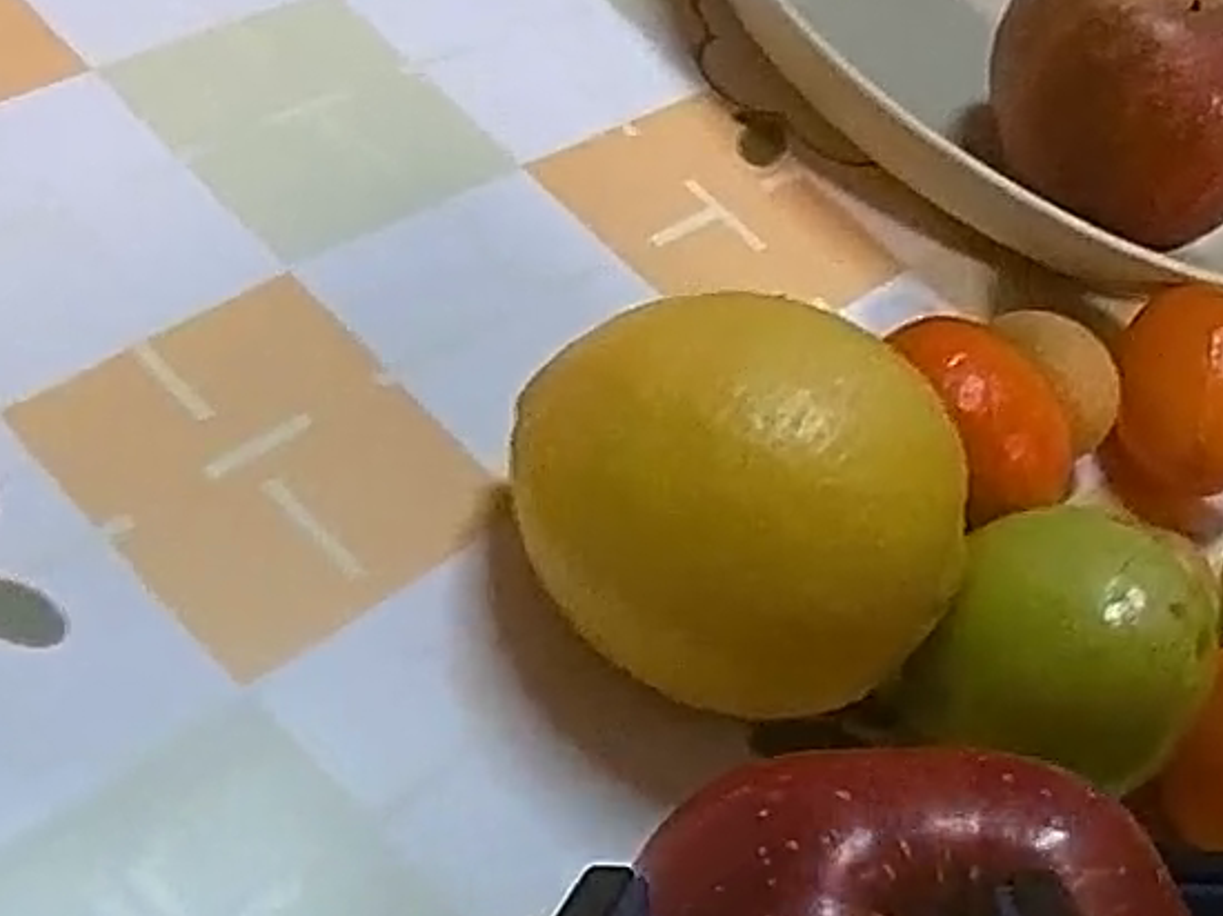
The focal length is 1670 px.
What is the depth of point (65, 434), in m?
0.217
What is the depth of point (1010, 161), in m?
0.335
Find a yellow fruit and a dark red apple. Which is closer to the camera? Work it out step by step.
Yellow fruit: pixel (739, 494), depth ≈ 20.4 cm
Dark red apple: pixel (814, 897), depth ≈ 16.1 cm
Comparison: 16.1 < 20.4
Closer: dark red apple
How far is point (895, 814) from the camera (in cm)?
16.8
